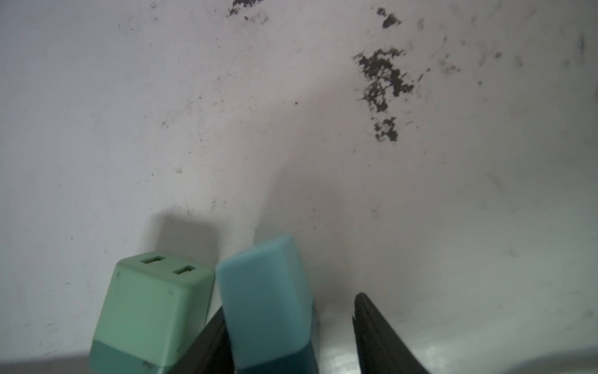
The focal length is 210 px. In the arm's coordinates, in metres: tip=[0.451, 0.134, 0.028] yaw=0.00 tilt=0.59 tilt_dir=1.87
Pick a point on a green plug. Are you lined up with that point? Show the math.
Green plug: pixel (156, 303)
Spot straight below the gripper: (300, 291)
Offset right in the image ≈ -0.059 m
Offset up in the image ≈ 0.001 m
Image right, in the arm's axes = (cos(yaw), sin(yaw)) = (cos(0.00), sin(0.00)) = (1.000, 0.000)
Image up, in the arm's axes = (-sin(yaw), cos(yaw)) = (0.000, 1.000)
Move = offset right × image right + offset up × image up = -0.059 × (1.000, 0.000) + 0.001 × (0.000, 1.000) = (-0.059, 0.001) m
New position = tip + move = (0.451, 0.134) + (-0.059, 0.001) = (0.392, 0.135) m
Distance to move = √((-0.059)² + 0.001²) = 0.059 m
Lined up (within 0.02 m)? 0.059 ≥ 0.02, so no
